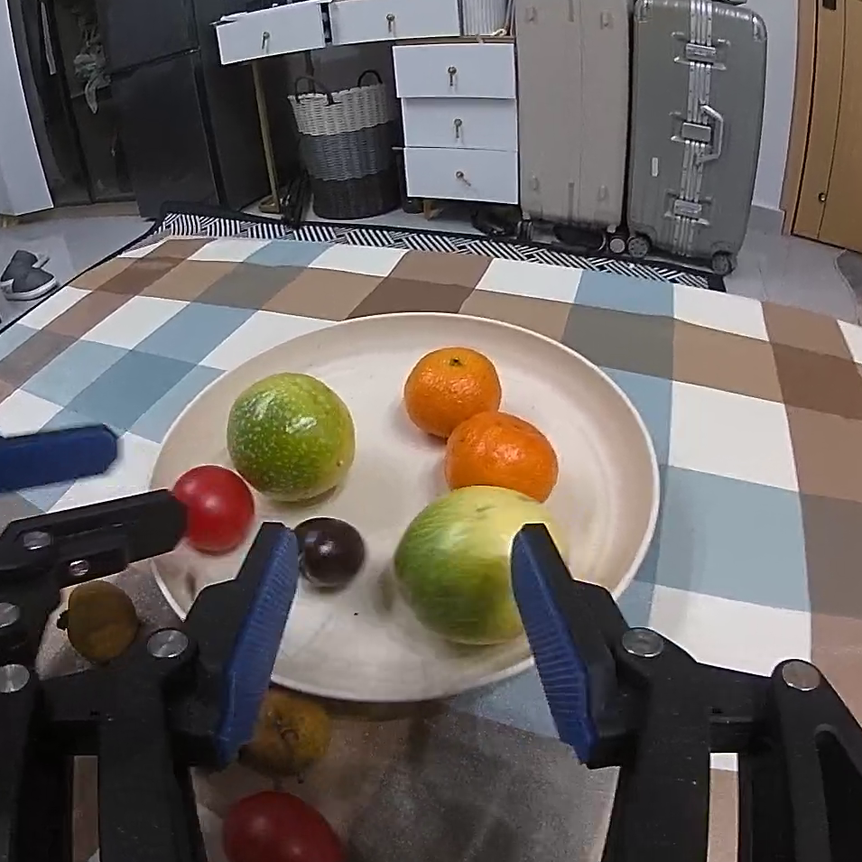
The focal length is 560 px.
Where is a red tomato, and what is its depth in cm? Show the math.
Location: (214, 493)
Edges: (203, 465), (229, 550)
Apparent span = √((229 - 203)² + (550 - 465)²) = 89 px
True span ≈ 3.3 cm
Depth = focal length × true span / apparent span = 560 × 3.3 / 89 = 20.8 cm
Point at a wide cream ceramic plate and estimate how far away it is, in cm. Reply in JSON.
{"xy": [355, 644], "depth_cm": 16.9}
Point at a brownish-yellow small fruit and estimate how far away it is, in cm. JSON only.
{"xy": [289, 741], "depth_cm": 12.6}
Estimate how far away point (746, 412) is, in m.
0.241
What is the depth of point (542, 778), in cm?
13.0
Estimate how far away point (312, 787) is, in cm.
13.3
